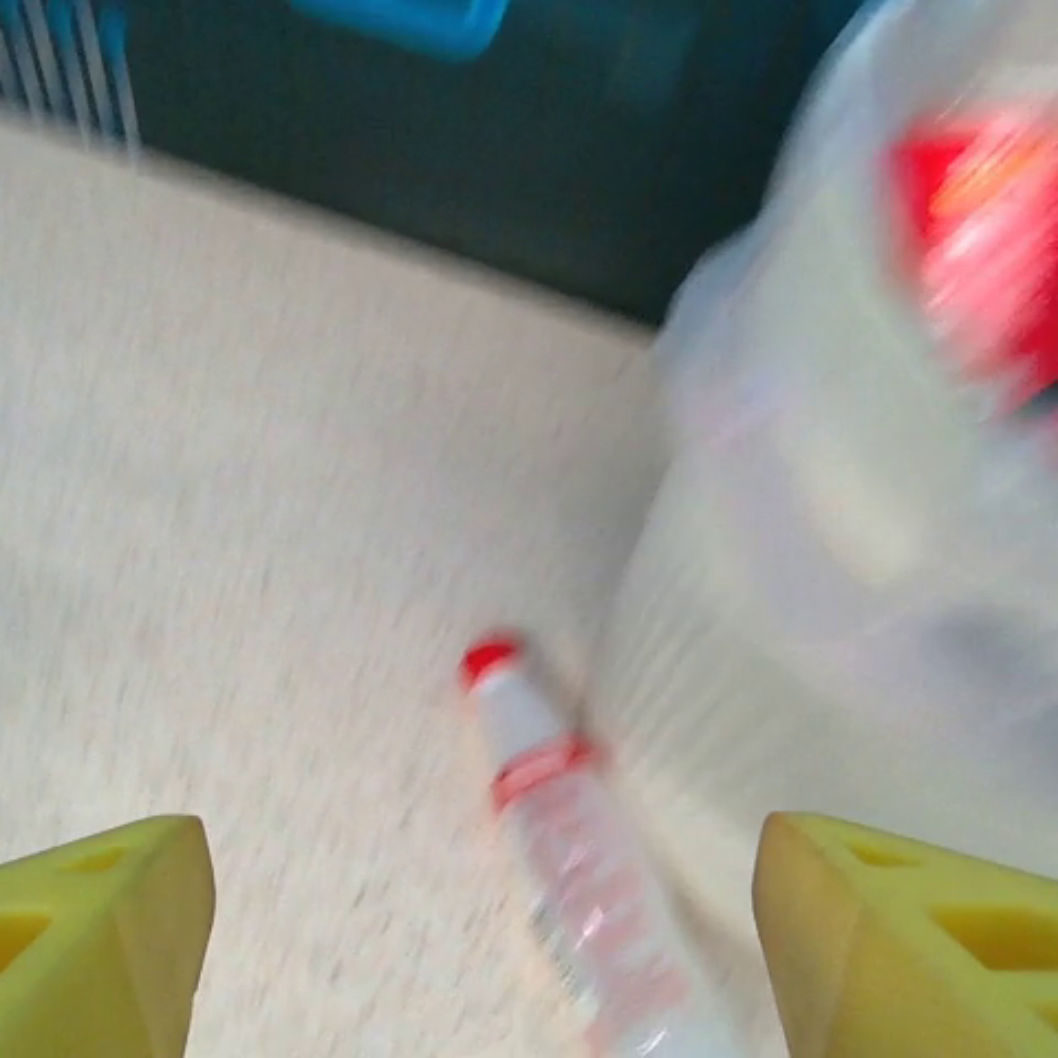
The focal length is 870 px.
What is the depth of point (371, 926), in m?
0.363
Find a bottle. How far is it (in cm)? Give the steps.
Position in the image: (571, 869)
Edges: (530, 883), (643, 834)
Span in pixels = √((643 − 530)² + (883 − 834)²) = 123 px
Physical span ≈ 5.2 cm
Distance from the camera = focal length × physical span ÷ span in pixels = 870 × 5.2 ÷ 123 = 36.8 cm
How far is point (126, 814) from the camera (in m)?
0.373
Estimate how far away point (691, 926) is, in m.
0.350
